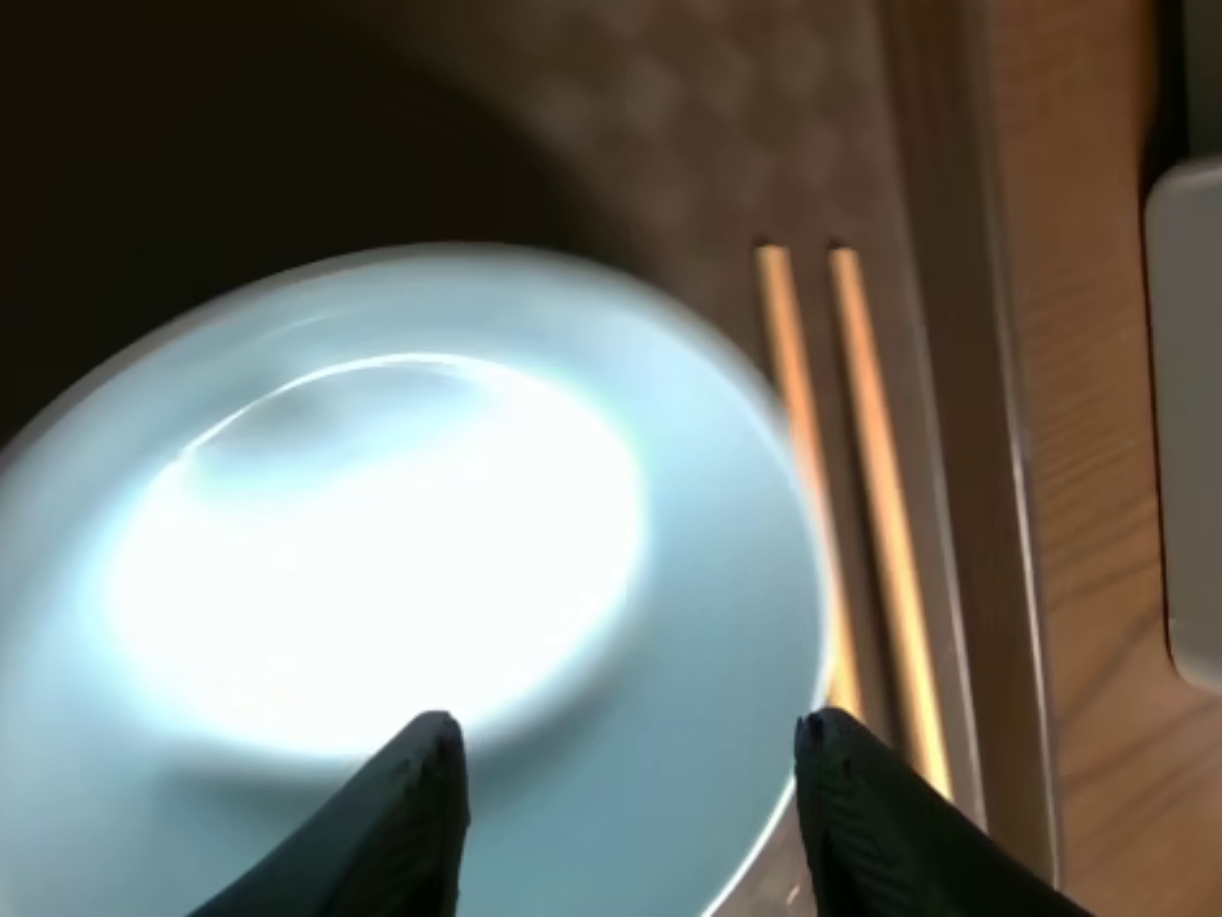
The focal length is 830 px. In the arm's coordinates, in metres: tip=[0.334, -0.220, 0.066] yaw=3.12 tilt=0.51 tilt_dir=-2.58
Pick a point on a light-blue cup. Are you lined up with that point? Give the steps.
Light-blue cup: pixel (413, 492)
Spot straight below the gripper: (475, 580)
Gap right in the image ≈ -0.010 m
Gap up in the image ≈ 0.018 m
Image right, in the arm's axes = (cos(yaw), sin(yaw)) = (cos(3.12), sin(3.12)) = (-1.000, 0.022)
Image up, in the arm's axes = (-sin(yaw), cos(yaw)) = (-0.022, -1.000)
Move = gap right × image right + gap up × image up = -0.010 × (-1.000, 0.022) + 0.018 × (-0.022, -1.000) = (0.010, -0.018) m
Target = tip + move = (0.334, -0.220) + (0.010, -0.018) = (0.344, -0.238) m
Length of the move = √(0.010² + (-0.018)²) = 0.021 m
Lined up (within 0.02 m)? 0.021 ≥ 0.02, so no
